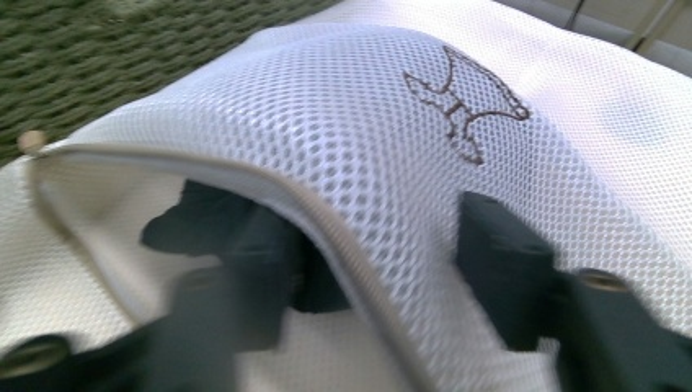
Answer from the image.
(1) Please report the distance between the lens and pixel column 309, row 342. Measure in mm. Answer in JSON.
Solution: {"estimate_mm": 171}
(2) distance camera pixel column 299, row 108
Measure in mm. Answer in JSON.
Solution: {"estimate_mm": 115}
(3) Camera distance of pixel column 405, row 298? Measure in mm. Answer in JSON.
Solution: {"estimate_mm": 94}
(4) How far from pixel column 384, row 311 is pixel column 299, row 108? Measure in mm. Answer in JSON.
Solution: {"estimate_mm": 67}
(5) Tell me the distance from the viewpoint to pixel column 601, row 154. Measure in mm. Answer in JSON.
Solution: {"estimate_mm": 240}
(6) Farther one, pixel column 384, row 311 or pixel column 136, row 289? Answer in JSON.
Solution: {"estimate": "pixel column 136, row 289"}
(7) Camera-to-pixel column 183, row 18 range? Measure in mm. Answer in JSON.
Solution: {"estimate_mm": 248}
